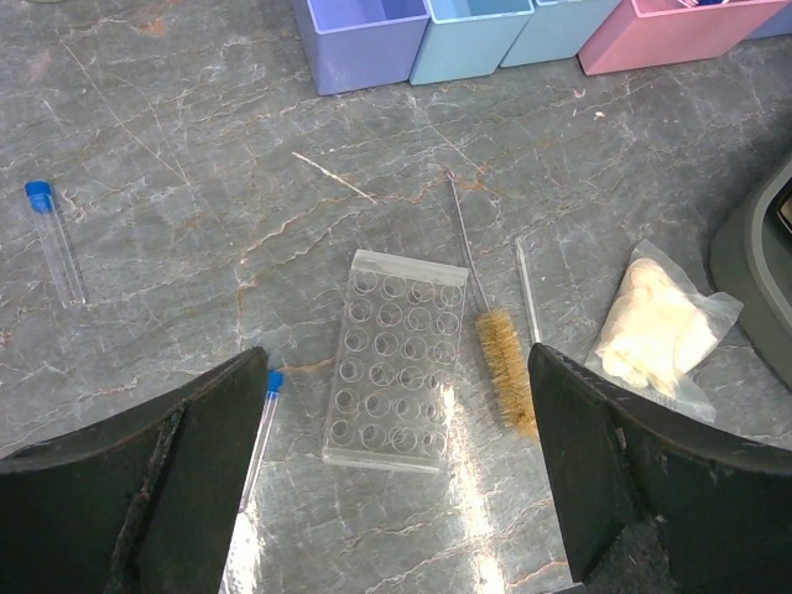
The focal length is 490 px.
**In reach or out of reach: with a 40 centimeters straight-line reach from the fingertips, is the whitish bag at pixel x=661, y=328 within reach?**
Yep.

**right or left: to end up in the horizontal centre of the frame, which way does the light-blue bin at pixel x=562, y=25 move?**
Left.

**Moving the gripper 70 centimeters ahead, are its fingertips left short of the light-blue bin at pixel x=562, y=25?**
Nope.

